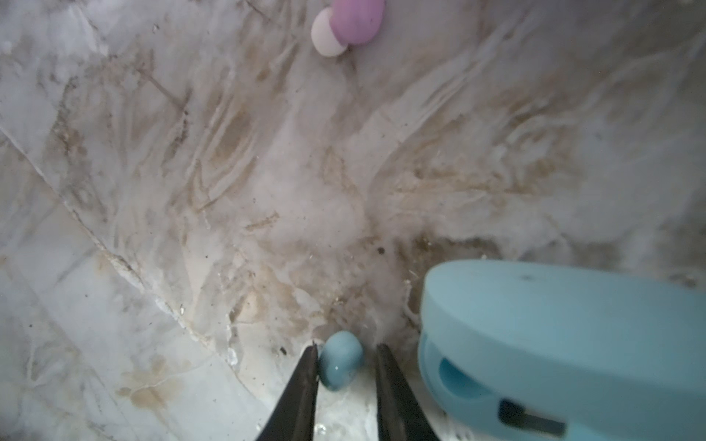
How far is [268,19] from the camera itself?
9.4 cm

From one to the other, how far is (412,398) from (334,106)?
0.09m

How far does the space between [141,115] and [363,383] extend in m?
0.16

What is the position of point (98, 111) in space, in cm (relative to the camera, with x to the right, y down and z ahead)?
(-13.1, -5.2, 13.1)

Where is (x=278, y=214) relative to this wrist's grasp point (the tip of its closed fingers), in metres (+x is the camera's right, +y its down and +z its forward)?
(-0.028, -0.052, 0.010)

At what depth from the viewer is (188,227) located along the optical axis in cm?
12.1

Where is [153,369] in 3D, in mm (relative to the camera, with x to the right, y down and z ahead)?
(-113, 83, 144)

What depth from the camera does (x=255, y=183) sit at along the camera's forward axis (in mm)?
106

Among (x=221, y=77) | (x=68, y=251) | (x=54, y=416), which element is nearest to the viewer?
(x=221, y=77)

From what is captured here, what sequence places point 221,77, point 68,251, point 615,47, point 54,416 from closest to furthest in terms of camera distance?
point 615,47
point 221,77
point 68,251
point 54,416

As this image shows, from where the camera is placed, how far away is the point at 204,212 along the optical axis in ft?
0.38

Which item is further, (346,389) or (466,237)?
(346,389)

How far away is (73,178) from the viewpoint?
145 mm

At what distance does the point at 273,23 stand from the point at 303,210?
0.07 metres

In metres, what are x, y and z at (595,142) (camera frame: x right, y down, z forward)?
(0.069, -0.020, 0.069)

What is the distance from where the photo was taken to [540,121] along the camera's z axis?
0.07 meters

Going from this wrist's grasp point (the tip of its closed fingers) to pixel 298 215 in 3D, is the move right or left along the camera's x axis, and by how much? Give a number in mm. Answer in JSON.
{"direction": "left", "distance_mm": 18}

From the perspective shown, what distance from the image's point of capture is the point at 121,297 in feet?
0.47

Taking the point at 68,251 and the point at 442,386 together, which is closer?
the point at 442,386

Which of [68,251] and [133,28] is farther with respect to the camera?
[68,251]

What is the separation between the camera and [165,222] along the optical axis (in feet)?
0.41

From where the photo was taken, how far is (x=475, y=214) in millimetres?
80

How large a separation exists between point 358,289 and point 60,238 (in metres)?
0.20

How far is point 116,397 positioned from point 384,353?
0.625 feet

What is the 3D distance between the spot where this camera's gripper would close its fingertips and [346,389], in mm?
20

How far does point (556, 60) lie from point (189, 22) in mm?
136

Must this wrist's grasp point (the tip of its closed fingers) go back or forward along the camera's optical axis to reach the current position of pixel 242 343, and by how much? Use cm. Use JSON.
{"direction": "forward", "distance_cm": 2.5}
